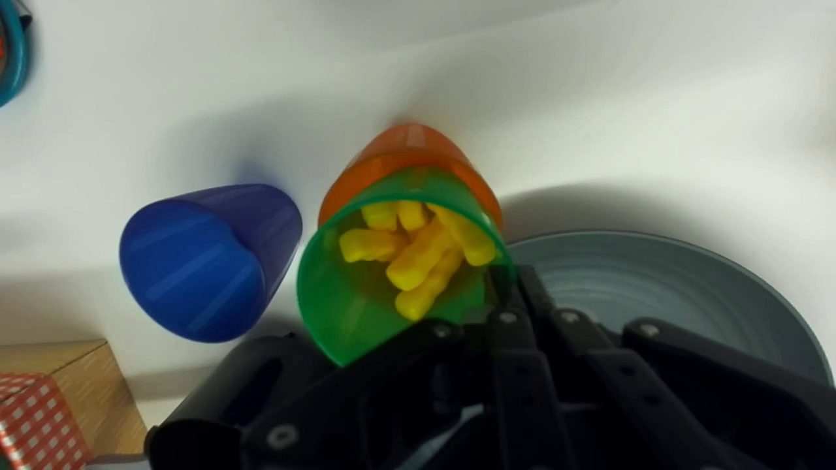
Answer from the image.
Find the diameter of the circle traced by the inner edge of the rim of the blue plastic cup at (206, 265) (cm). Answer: 7.5
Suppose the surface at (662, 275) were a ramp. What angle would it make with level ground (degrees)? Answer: 26
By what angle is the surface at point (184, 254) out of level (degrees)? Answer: 86
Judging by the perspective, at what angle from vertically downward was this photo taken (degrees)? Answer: 25
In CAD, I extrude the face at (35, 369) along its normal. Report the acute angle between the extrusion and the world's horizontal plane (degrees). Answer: 16
